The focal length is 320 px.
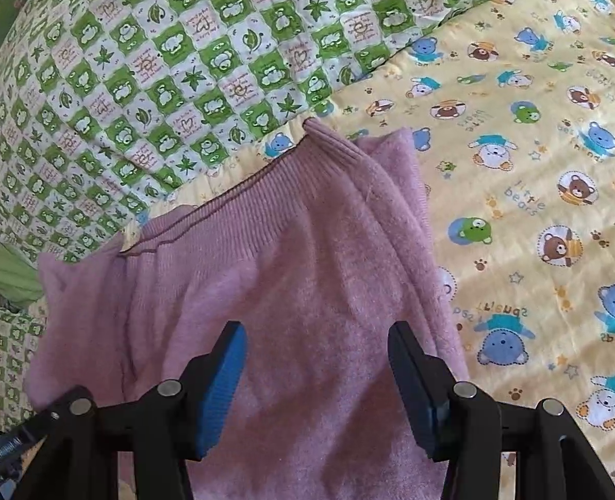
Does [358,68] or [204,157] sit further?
[204,157]

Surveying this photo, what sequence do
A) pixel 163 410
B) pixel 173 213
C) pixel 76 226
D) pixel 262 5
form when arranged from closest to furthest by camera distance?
pixel 163 410 → pixel 262 5 → pixel 173 213 → pixel 76 226

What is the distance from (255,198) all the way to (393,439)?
0.752 feet

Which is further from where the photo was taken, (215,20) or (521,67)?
(215,20)

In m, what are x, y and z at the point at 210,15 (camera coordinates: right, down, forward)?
(-0.107, -0.251, 0.262)

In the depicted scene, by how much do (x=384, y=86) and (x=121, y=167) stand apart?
1.149 ft

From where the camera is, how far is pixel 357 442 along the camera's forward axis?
0.475ft

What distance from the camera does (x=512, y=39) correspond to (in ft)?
0.718

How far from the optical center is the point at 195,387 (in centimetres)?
8.1

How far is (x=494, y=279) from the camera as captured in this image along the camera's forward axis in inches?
6.63

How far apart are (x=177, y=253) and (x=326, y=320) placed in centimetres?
20.4

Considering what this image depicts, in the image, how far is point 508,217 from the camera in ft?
0.583

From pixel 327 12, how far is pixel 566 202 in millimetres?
279

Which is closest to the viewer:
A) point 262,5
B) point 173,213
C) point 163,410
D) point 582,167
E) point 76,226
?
point 163,410

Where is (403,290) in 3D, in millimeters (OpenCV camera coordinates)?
(53, 22, 169)

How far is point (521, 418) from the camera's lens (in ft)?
0.207

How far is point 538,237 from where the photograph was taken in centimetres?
16.1

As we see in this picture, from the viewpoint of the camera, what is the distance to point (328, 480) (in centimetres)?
13.9

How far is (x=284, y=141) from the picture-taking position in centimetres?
34.4

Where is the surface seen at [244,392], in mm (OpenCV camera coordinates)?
(-43, 96, 195)

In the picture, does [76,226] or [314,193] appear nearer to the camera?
[314,193]

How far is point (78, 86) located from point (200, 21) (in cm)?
17.4
